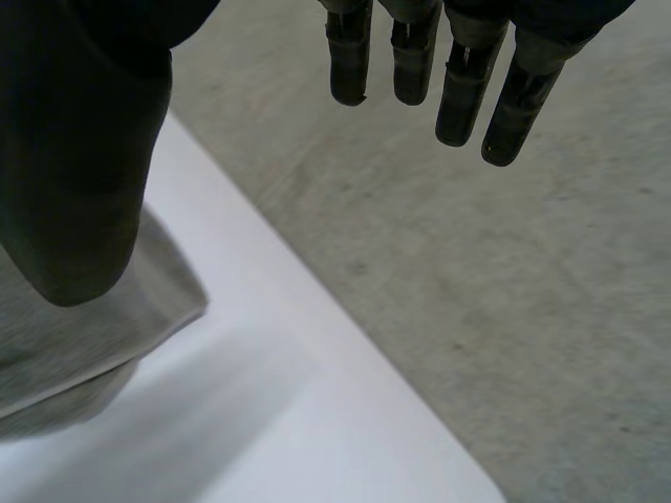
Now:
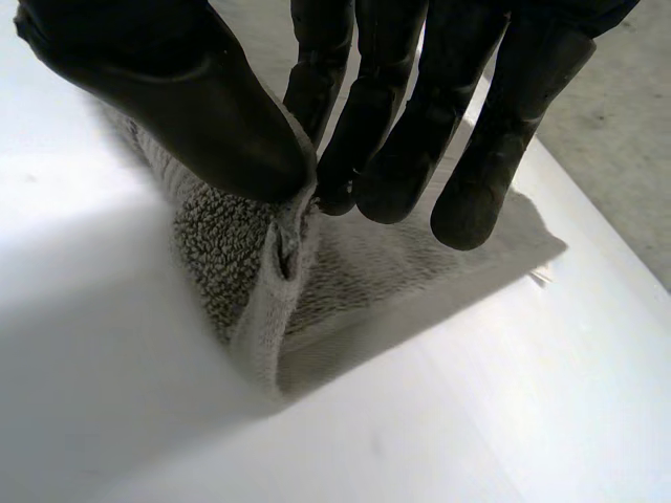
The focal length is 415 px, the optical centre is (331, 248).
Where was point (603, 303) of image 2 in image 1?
[345, 472]
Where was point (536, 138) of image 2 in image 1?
[316, 281]
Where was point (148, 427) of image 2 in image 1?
out of view
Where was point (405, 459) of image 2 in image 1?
out of view
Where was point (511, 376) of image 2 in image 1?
out of view
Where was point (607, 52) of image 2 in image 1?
[358, 215]
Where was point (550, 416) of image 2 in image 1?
out of view
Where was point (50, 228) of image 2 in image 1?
out of view
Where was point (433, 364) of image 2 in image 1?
out of view
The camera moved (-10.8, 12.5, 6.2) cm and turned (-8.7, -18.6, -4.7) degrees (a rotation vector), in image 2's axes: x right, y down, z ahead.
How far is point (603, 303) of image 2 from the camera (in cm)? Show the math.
Match in image 1: (345, 472)
Lens distortion: small
Corrected for the turn = (345, 472) rotated by (8.7, 18.6, 4.7) degrees = (464, 412)
Parallax in x = 464 - 603 = -139 px
Pixels from centre = 464 - 331 = 133 px
Depth = (focal length * move right - pixels from centre * move ahead) / parallax = (415 * (-10.8) - 133 * 6.2) / (-139) = (-4482 - 824.6) / (-139) = -5306.6 / (-139) = 38.2 cm
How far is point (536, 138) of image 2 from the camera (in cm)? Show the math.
Match in image 1: (316, 281)
Lens distortion: small
Corrected for the turn = (316, 281) rotated by (8.7, 18.6, 4.7) degrees = (454, 222)
Parallax in y = 222 - 138 = 84 px
Pixels from centre = 222 - 248 = -26 px
Depth = (focal length * move down - pixels from centre * move ahead) / parallax = (415 * 12.5 - (-26) * 6.2) / 84 = (5187.5 - (-161.2)) / 84 = 5348.7 / 84 = 63.7 cm
